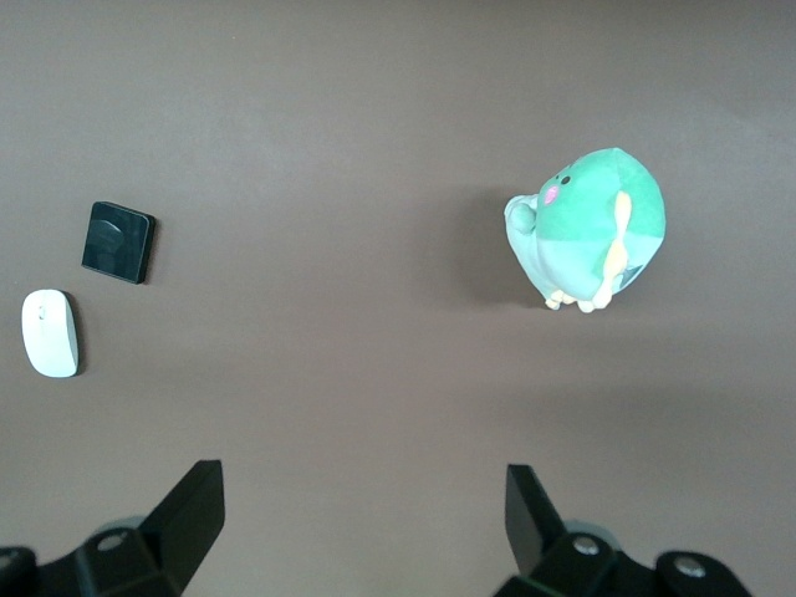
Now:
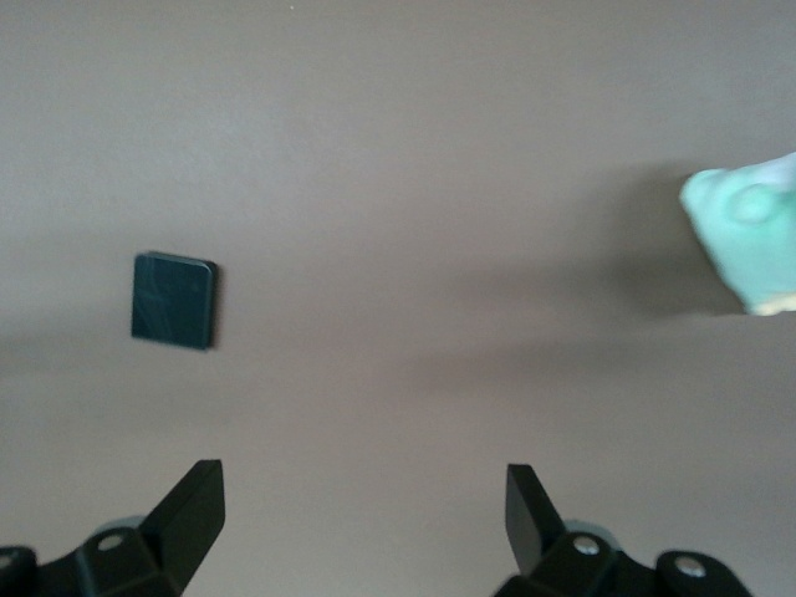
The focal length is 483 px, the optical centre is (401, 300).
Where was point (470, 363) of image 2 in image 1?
[337, 320]
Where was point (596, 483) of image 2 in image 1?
[425, 428]
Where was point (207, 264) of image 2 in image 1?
[147, 216]
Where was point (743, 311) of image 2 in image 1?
[545, 306]
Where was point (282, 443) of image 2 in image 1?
[188, 365]
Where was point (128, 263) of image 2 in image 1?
[88, 208]
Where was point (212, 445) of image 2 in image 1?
[132, 360]
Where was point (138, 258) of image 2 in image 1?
[96, 205]
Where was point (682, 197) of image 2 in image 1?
[504, 214]
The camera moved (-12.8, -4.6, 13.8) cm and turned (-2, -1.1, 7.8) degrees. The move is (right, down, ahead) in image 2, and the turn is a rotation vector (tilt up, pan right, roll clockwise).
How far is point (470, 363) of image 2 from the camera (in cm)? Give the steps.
Match in image 1: (337, 320)
Lens distortion: small
Corrected for the turn = (337, 320) rotated by (2, 1.1, -7.8) degrees = (349, 311)
Disparity in x = 349 − 470 = -121 px
Pixels from centre = 349 − 401 = -52 px
Depth = (focal length × move right − pixels from centre × move ahead) / disparity = (483 × (-12.8) − (-52) × 13.8) / (-121) = (-6182.4 − (-717.6)) / (-121) = -5464.8 / (-121) = 45.2 cm
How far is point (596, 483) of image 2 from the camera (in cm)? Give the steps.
Match in image 1: (425, 428)
Lens distortion: small
Corrected for the turn = (425, 428) rotated by (2, 1.1, -7.8) degrees = (450, 405)
Disparity in x = 450 − 596 = -146 px
Pixels from centre = 450 − 401 = 49 px
Depth = (focal length × move right − pixels from centre × move ahead) / disparity = (483 × (-12.8) − 49 × 13.8) / (-146) = (-6182.4 − 676.2) / (-146) = -6858.6 / (-146) = 47.0 cm
